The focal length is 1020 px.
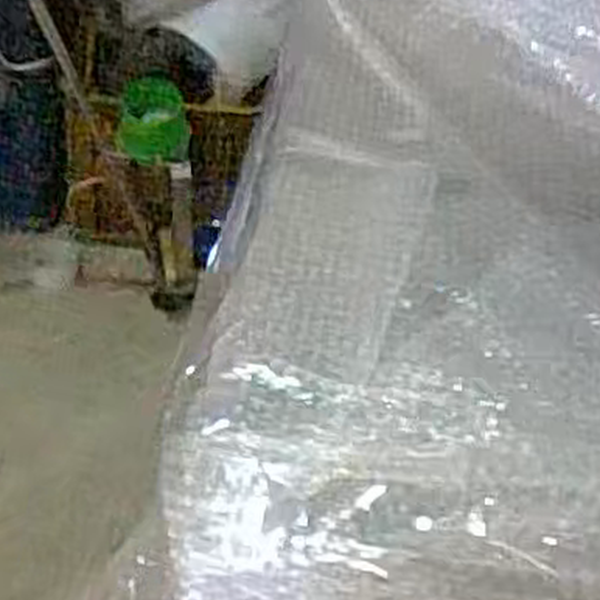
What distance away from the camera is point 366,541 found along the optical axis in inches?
20.59

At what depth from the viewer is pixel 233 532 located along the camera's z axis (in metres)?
0.527

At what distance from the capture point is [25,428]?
1699 millimetres

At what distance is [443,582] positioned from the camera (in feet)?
1.707

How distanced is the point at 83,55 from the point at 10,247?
0.391m

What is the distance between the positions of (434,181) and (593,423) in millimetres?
239

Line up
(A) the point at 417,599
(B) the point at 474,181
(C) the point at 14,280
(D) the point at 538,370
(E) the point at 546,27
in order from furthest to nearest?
(C) the point at 14,280
(E) the point at 546,27
(B) the point at 474,181
(D) the point at 538,370
(A) the point at 417,599

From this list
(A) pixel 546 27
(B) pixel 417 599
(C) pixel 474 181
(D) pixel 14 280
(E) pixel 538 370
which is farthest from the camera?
(D) pixel 14 280

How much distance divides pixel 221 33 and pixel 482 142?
1.025m

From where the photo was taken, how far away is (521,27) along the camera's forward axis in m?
0.931

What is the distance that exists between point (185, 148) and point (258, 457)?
1.169m

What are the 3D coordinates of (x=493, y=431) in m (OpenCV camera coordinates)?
(0.105, 0.071, 0.559)

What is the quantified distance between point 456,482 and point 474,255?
0.622 ft

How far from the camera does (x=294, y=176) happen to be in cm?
74.2

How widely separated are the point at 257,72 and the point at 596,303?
121.5cm

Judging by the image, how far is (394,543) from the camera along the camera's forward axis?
523mm

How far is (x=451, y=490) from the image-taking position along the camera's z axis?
53.5 cm

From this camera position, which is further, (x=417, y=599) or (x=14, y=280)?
(x=14, y=280)

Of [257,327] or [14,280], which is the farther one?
[14,280]

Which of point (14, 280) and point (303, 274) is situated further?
point (14, 280)

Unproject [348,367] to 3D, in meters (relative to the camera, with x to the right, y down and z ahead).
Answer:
(0.028, 0.038, 0.586)

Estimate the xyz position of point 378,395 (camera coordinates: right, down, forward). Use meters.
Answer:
(0.044, 0.052, 0.567)

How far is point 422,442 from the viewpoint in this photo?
548 millimetres
